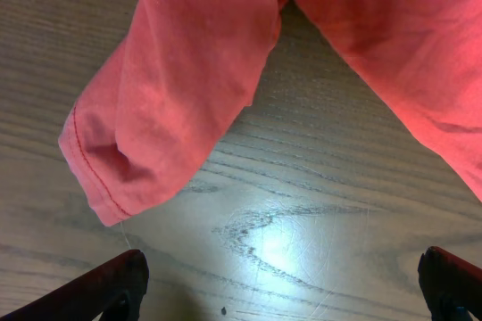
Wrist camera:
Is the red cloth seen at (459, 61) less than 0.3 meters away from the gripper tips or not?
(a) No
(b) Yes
b
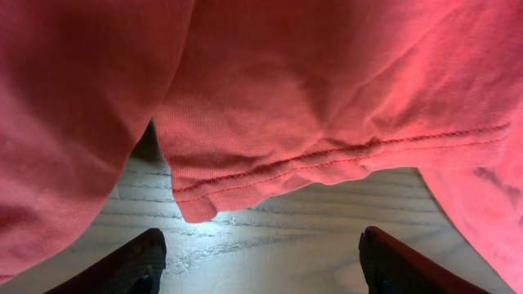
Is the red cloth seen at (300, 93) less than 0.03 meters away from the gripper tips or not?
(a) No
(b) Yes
a
